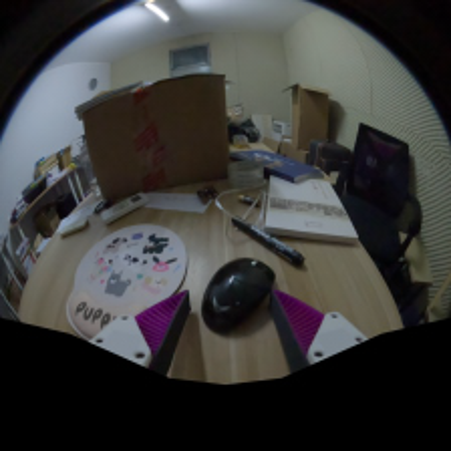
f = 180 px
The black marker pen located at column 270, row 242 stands 15 mm high.
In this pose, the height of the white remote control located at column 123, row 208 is 19 mm.
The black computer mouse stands 39 mm high.
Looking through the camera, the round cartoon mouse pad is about 243 mm away.
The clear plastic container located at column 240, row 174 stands 51 mm high.
